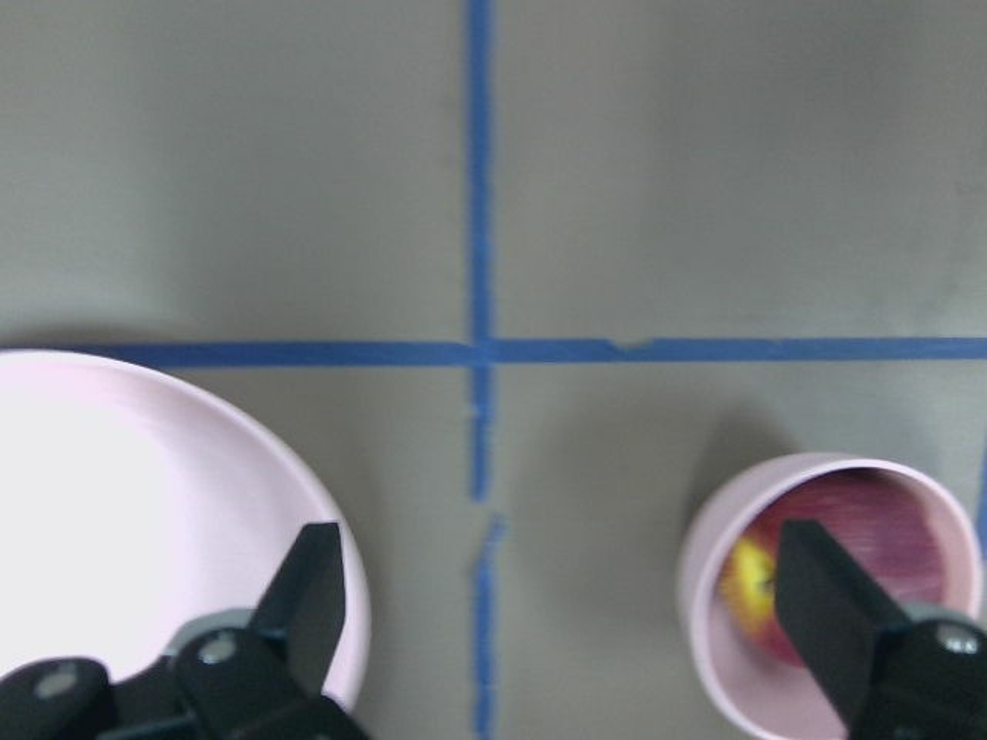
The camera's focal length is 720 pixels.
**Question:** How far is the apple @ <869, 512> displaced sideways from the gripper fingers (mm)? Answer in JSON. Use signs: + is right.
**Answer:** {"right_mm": 125}

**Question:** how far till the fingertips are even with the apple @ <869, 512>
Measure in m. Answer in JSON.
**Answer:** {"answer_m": 0.114}

